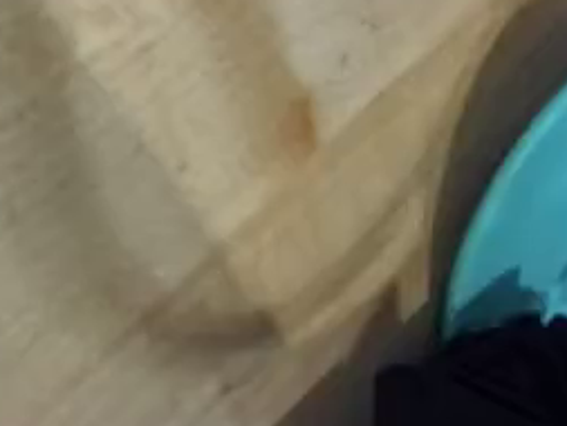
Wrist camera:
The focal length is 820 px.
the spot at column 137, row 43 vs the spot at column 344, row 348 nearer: The spot at column 137, row 43.
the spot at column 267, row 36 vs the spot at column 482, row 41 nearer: The spot at column 267, row 36.
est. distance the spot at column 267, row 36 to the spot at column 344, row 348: 6 cm.
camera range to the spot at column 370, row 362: 16 cm.
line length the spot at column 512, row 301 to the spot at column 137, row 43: 11 cm.
